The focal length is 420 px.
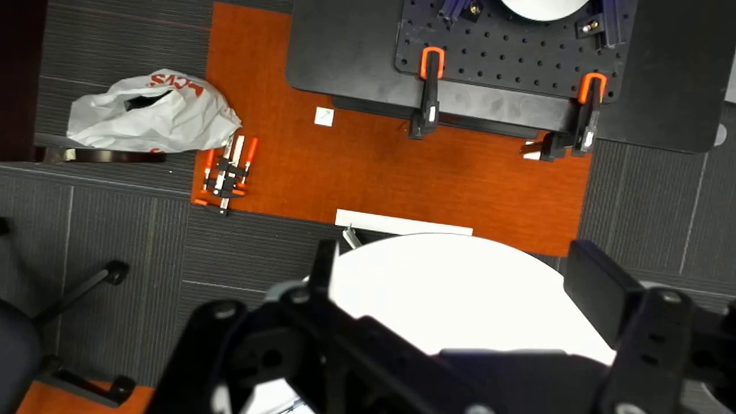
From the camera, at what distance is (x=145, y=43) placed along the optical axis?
124.8 centimetres

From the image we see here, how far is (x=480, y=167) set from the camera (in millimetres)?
1339

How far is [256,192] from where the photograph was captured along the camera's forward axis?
130.5 centimetres

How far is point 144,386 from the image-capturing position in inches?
52.31

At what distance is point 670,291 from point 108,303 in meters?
1.494

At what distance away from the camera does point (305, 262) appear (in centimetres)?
132.7

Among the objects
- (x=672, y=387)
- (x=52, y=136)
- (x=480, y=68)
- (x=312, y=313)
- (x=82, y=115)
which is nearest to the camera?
(x=672, y=387)

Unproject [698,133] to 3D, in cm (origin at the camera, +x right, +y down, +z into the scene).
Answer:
(46.3, -10.7, 59.7)

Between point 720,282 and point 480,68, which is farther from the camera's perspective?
point 720,282

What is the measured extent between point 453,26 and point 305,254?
916mm

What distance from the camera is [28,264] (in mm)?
1268

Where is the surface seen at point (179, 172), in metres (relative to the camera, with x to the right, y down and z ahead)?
(-0.582, -0.108, 1.279)

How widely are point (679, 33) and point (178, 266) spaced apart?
131.4 cm

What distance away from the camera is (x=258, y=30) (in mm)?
1257

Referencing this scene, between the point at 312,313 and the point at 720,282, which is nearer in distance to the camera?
the point at 312,313

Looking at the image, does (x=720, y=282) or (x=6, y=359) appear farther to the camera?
(x=720, y=282)

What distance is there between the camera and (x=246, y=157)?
128.5cm

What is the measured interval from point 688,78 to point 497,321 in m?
0.433

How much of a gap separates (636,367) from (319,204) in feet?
4.141

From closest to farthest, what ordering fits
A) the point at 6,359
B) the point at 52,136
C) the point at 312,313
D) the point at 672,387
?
the point at 672,387, the point at 312,313, the point at 6,359, the point at 52,136

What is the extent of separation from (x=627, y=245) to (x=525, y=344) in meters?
0.971

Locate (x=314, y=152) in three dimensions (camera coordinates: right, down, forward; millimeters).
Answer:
(-175, -173, 1307)

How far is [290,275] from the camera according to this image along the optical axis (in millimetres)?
1328
